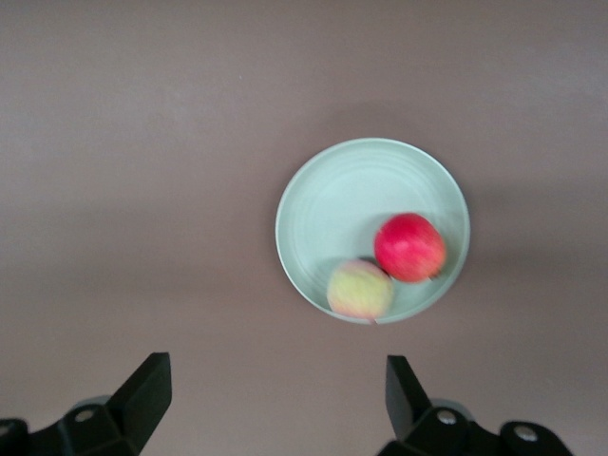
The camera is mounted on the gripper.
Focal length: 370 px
- sensor-to-pale green plate located at 342,196 distance (mm): 447
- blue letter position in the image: Blue letter not found
- the peach located at 360,290 camera range (mm): 401
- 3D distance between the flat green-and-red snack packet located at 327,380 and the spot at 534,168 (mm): No flat green-and-red snack packet visible
- depth at the spot at 476,293 (mm): 461
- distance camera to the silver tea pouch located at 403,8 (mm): Not in the image
